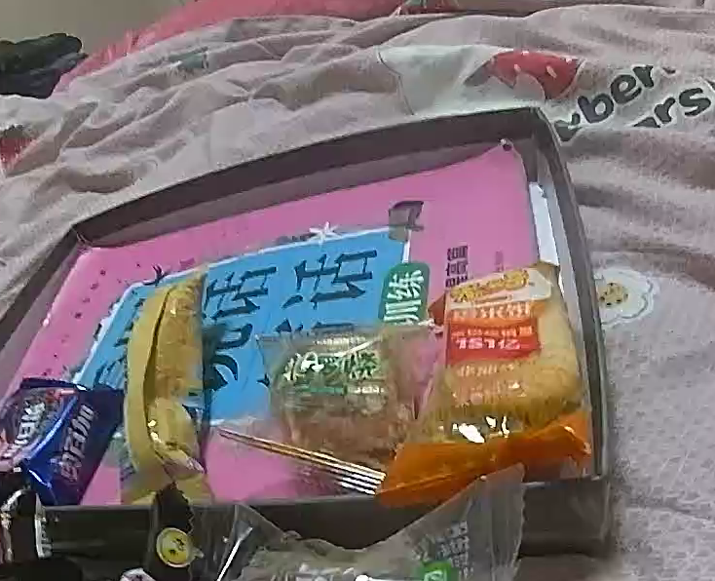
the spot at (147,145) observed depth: 51.9 centimeters
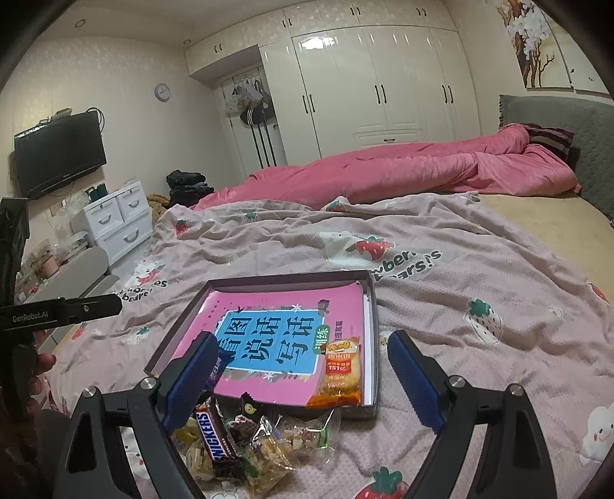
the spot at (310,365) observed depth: 26.5 centimeters
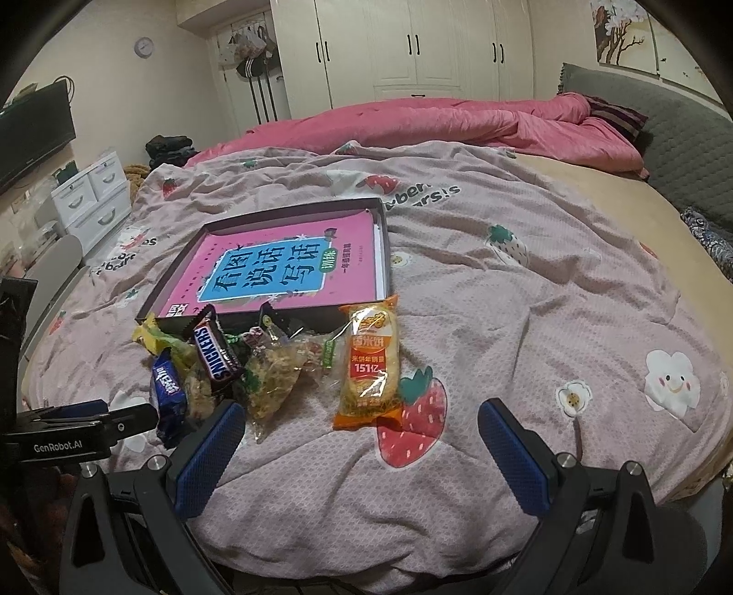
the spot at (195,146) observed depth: 203.6 centimeters
